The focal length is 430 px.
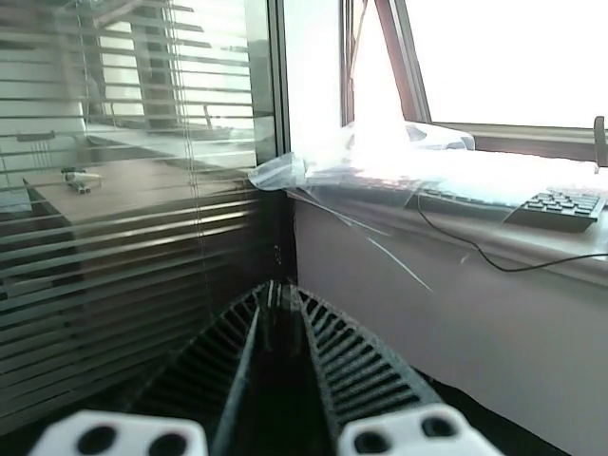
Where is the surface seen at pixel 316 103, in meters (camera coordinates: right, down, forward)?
(0.034, -0.236, 0.858)

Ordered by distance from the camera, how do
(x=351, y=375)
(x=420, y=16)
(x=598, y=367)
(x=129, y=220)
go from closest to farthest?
(x=351, y=375), (x=598, y=367), (x=129, y=220), (x=420, y=16)

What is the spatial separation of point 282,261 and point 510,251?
1.635 feet

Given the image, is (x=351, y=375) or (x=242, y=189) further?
(x=242, y=189)

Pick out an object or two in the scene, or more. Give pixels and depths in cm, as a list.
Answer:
- keyboard (560, 207): 50.8 cm

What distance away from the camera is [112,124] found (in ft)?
2.13

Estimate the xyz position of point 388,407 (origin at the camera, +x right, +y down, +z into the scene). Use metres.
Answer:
(0.017, 0.037, 0.086)

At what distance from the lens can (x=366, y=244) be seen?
0.72 metres

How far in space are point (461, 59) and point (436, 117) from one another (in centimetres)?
15.0

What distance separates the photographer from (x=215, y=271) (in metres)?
0.83

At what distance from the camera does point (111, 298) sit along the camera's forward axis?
0.72 m

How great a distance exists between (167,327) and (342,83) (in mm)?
598

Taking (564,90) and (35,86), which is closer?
(35,86)

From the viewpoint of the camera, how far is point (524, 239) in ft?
1.60

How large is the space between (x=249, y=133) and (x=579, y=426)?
662mm

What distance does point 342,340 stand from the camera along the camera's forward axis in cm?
10.7

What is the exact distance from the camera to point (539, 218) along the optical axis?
0.51 metres

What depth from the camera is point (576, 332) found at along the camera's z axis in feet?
1.57
